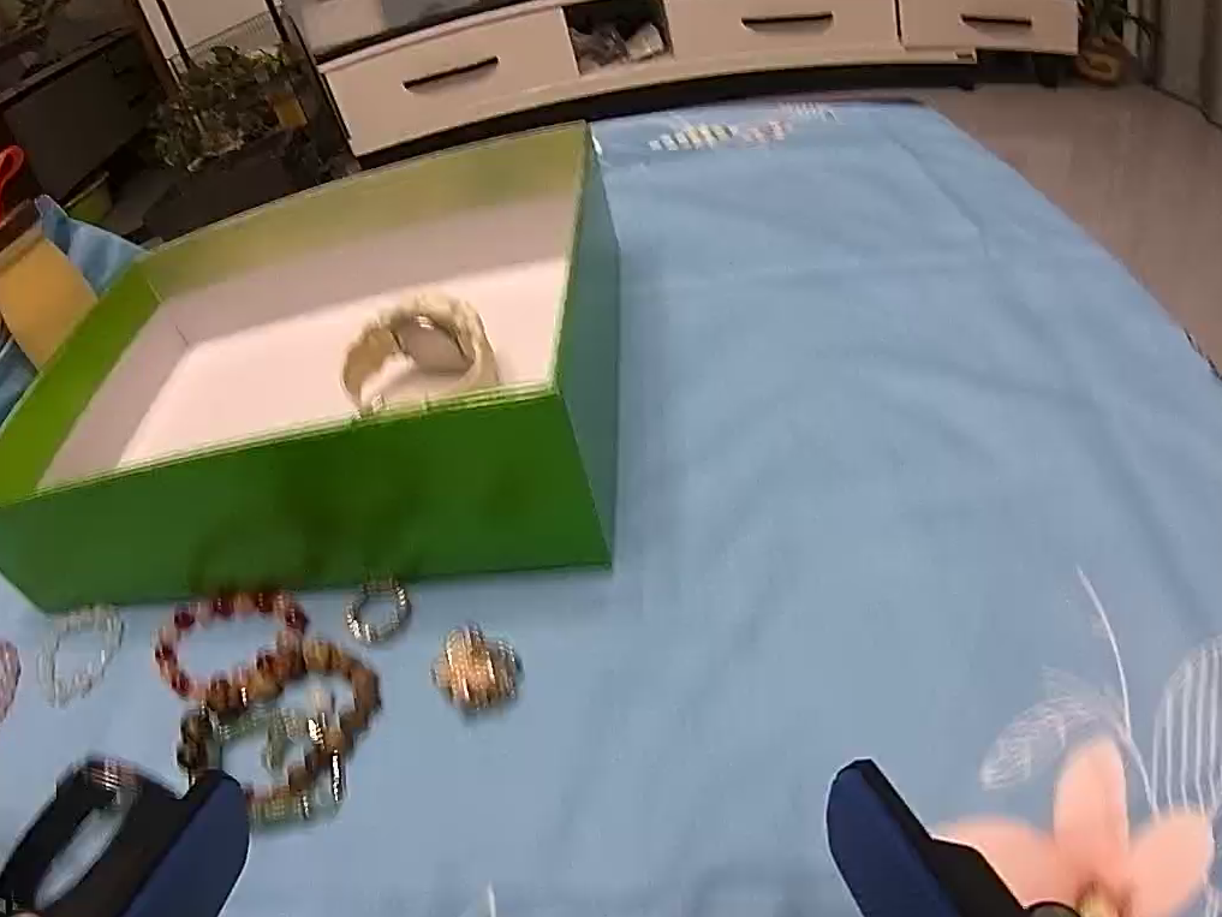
the gold brooch seen at [477, 672] z-depth (centimeters) ... 21
the green box z-depth (centimeters) ... 20
straight-line distance the gold brooch seen at [477, 672] to the green box seen at [504, 476] (centimeters) ... 6
